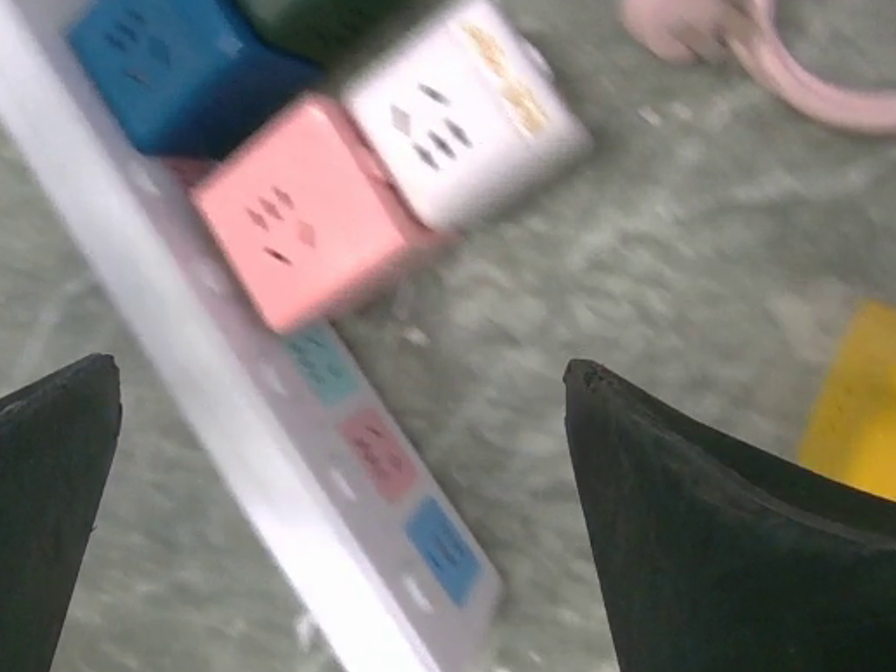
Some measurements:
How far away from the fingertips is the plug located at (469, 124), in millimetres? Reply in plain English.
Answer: Measured at the fingertips, my distance to the plug located at (469, 124) is 114 millimeters.
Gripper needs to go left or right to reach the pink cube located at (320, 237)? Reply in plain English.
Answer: The side of the gripper that the pink cube located at (320, 237) is on is the left.
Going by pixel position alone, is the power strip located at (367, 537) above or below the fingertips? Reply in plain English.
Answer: In the camera image, the power strip located at (367, 537) is below the fingertips.
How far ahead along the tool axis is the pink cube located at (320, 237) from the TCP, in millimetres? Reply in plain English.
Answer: The fingertips would come level with the pink cube located at (320, 237) after a forward move of 88 millimeters.
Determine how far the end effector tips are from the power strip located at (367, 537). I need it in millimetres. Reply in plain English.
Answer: From the fingertips, the distance to the power strip located at (367, 537) comes to 113 millimeters.
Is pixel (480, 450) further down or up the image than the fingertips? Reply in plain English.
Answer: Pixel (480, 450) is further down in the image.
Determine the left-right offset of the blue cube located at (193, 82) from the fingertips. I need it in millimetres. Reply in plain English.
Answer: The TCP must translate sideways to align with the blue cube located at (193, 82), by 55 millimeters to the left.
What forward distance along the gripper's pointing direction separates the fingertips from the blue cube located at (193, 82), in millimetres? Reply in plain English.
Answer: Measured along the approach axis, the fingertips are short of the blue cube located at (193, 82) by 137 millimeters.
